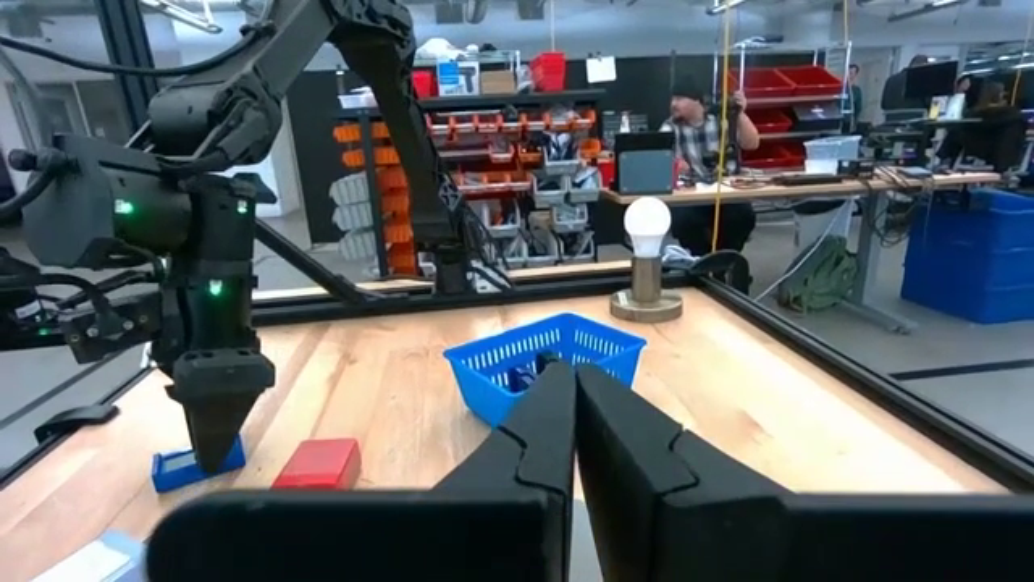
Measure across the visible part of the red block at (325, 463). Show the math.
True size ≈ 5.0 cm
Opposite edges: (288, 463), (361, 463)
Size in pixels = 361 - 288 = 73 px
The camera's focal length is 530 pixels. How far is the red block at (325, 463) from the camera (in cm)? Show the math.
Depth = focal length * true size / size in pixels = 530 * 5.0 / 73 = 36.3 cm
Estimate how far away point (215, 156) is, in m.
0.344
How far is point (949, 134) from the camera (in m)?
3.362
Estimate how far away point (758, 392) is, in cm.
48.0
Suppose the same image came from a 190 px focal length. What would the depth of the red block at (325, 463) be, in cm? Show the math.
Depth = focal length * true size / size in pixels = 190 * 5.0 / 73 = 13.0 cm
